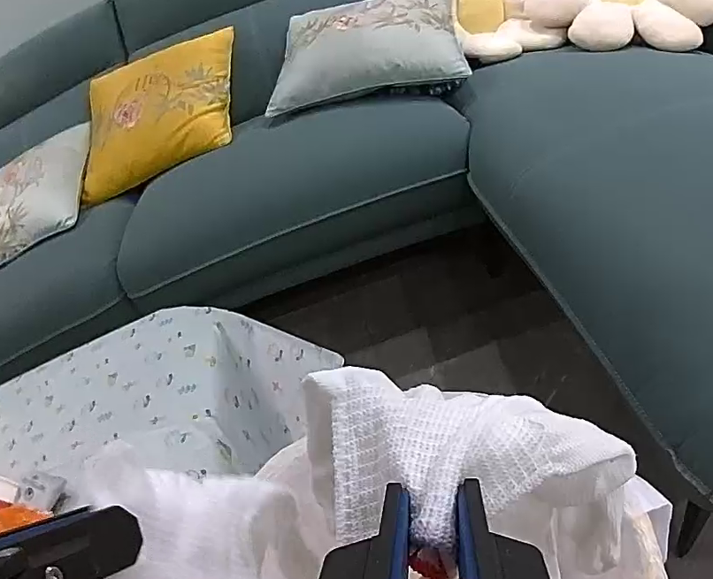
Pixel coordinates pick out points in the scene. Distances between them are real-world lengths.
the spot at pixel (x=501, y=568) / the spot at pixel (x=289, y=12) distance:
150.6cm.
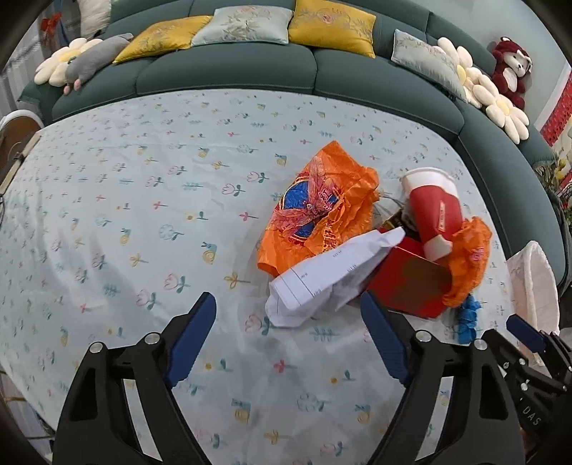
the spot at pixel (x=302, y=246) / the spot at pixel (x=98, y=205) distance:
24.2cm.
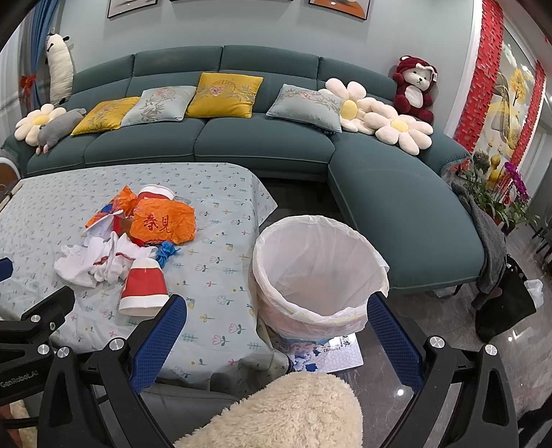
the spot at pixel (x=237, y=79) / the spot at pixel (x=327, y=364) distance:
150.4cm.
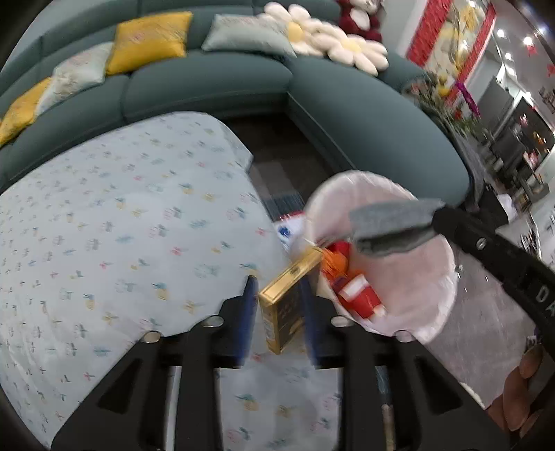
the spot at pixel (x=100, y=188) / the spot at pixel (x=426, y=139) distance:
92.4cm.
